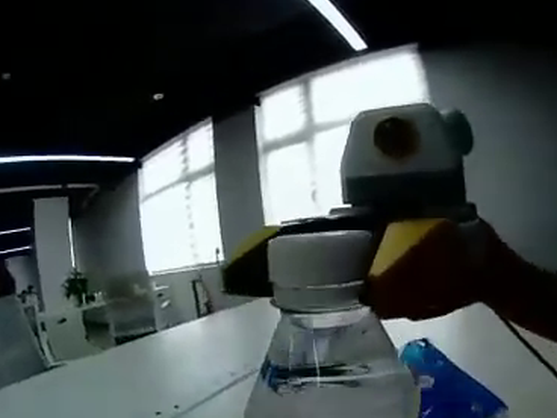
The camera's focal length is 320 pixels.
Prompt: Distance from the point at (445,64) to the blue packet at (453,391)?
Response: It's about 2.74 m.

Prompt: How far does the camera sit from the blue packet at (453,391)?
Response: Estimated at 0.24 m.

Prompt: what is distance between the point at (429,99) and the point at (515,386)
Response: It comes to 2.53 m.

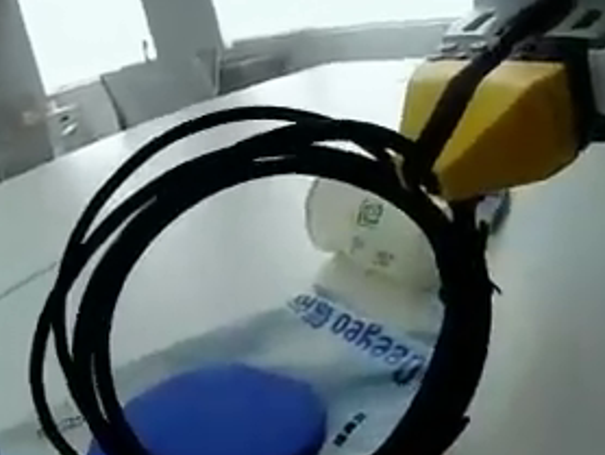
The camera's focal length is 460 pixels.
Prompt: Distance from the blue disc at (227,416) to the point at (277,212)?
Response: It's about 0.27 m.

Prompt: How far does the camera sit from the point at (3,382)?
Response: Estimated at 0.24 m.

Prompt: what is distance between the point at (255,349) and the point at (29,64)
Response: It comes to 4.96 m.

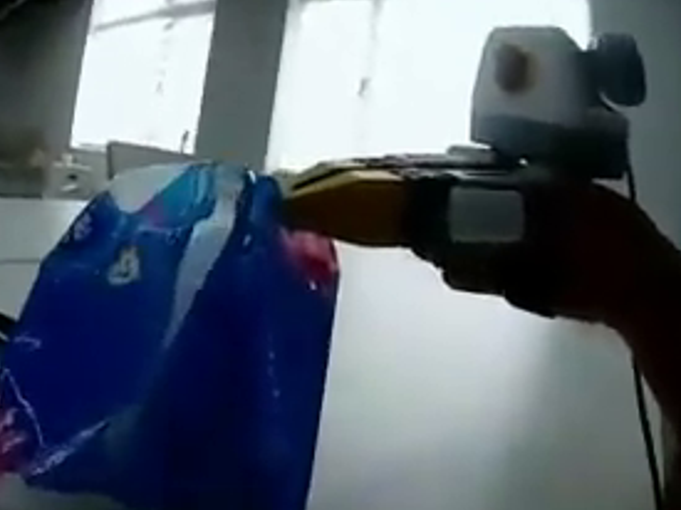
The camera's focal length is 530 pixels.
Prompt: Distance from the white table at (471,424) to the blue plastic bag at (162,352)?
Response: It's about 0.25 m.

Prompt: How far does the camera sit from the blue plastic bag at (162,352)?
Response: Estimated at 0.12 m.

Prompt: what is distance between the point at (179,337) and the point at (164,144)
Response: It comes to 3.86 m.

